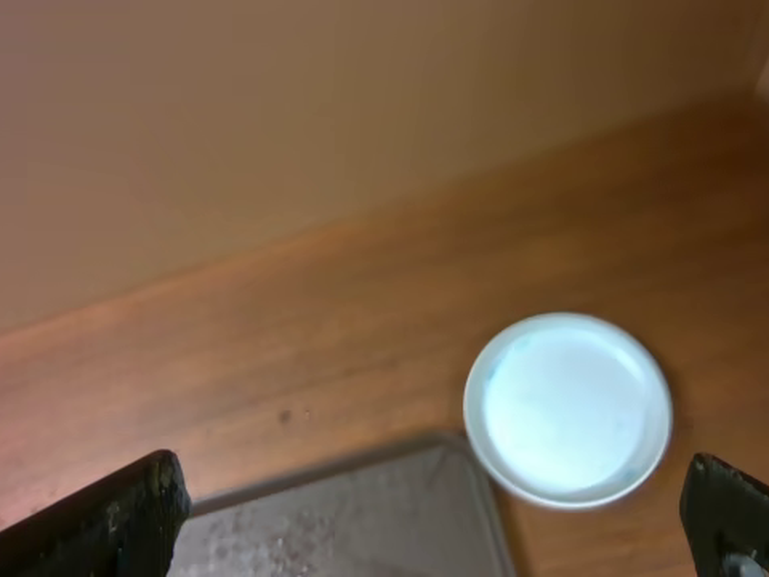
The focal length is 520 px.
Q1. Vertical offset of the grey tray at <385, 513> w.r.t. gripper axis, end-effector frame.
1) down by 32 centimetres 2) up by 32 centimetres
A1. 1)

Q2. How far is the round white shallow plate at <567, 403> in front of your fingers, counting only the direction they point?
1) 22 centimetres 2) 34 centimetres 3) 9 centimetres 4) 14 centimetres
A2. 2)

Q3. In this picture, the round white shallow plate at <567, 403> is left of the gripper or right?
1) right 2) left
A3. 1)

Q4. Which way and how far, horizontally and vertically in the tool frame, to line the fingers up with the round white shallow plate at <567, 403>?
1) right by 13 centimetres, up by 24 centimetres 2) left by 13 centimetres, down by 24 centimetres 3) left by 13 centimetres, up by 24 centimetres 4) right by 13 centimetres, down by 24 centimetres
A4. 4)

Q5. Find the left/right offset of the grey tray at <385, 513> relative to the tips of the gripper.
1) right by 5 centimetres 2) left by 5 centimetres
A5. 2)

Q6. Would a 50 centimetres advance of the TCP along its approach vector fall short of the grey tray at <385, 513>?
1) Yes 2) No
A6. 2)

